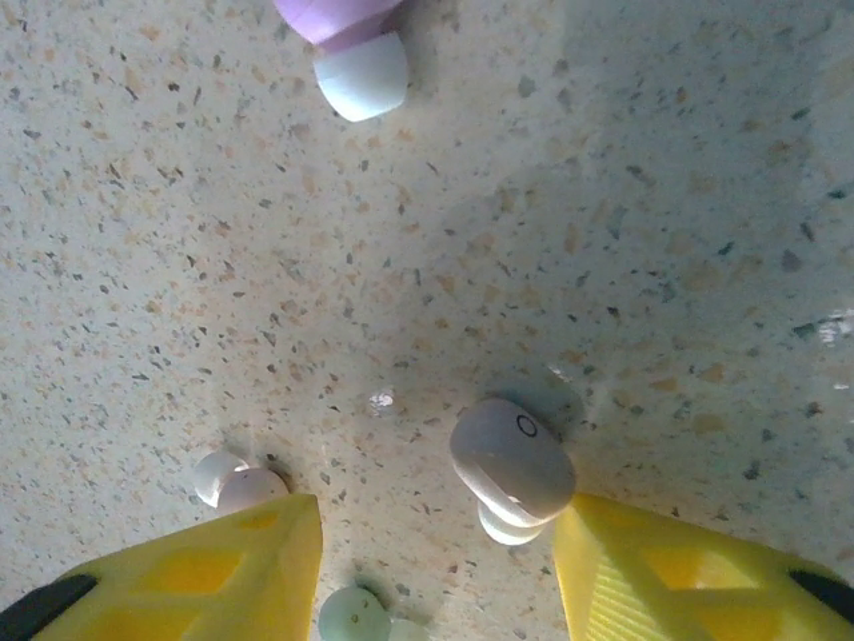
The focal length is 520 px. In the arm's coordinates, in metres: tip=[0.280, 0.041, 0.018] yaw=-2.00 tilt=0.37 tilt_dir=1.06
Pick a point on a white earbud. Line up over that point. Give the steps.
White earbud: at (511, 465)
Where the gripper would land: (455, 483)
Offset right in the picture: about 0.014 m
Offset up in the picture: about 0.018 m
Picture right, in the arm's axes = (cos(yaw), sin(yaw)) = (cos(-2.00), sin(-2.00)) = (-0.416, -0.909)
Picture up, in the arm's axes = (-sin(yaw), cos(yaw)) = (0.909, -0.416)
Move = offset right * picture right + offset up * picture up = 0.014 * (-0.416, -0.909) + 0.018 * (0.909, -0.416) = (0.011, -0.020) m
Target = tip + move = (0.280, 0.041) + (0.011, -0.020) = (0.291, 0.021) m
Distance to move = sqrt(0.011^2 + (-0.020)^2) = 0.023 m
Lined up to begin with (within 0.02 m)? 0.023 >= 0.02, so no
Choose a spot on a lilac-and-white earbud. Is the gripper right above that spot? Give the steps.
Lilac-and-white earbud: at (355, 54)
Where the gripper would land: (455, 483)
Offset right in the picture: about -0.009 m
Offset up in the picture: about 0.075 m
Picture right, in the arm's axes = (cos(yaw), sin(yaw)) = (cos(-2.00), sin(-2.00)) = (-0.416, -0.909)
Picture up, in the arm's axes = (-sin(yaw), cos(yaw)) = (0.909, -0.416)
Move = offset right * picture right + offset up * picture up = -0.009 * (-0.416, -0.909) + 0.075 * (0.909, -0.416) = (0.072, -0.023) m
Target = tip + move = (0.280, 0.041) + (0.072, -0.023) = (0.352, 0.018) m
Distance to move = sqrt(0.072^2 + (-0.023)^2) = 0.076 m
Lined up (within 0.02 m)? 0.076 >= 0.02, so no
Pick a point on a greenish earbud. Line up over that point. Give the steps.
Greenish earbud: at (355, 618)
Where the gripper would land: (455, 483)
Offset right in the picture: about -0.022 m
Offset up in the picture: about -0.042 m
Picture right, in the arm's axes = (cos(yaw), sin(yaw)) = (cos(-2.00), sin(-2.00)) = (-0.416, -0.909)
Picture up, in the arm's axes = (-sin(yaw), cos(yaw)) = (0.909, -0.416)
Move = offset right * picture right + offset up * picture up = -0.022 * (-0.416, -0.909) + (-0.042) * (0.909, -0.416) = (-0.029, 0.037) m
Target = tip + move = (0.280, 0.041) + (-0.029, 0.037) = (0.251, 0.078) m
Distance to move = sqrt((-0.029)^2 + 0.037^2) = 0.047 m
Lined up to begin with (within 0.02 m)? 0.047 >= 0.02, so no
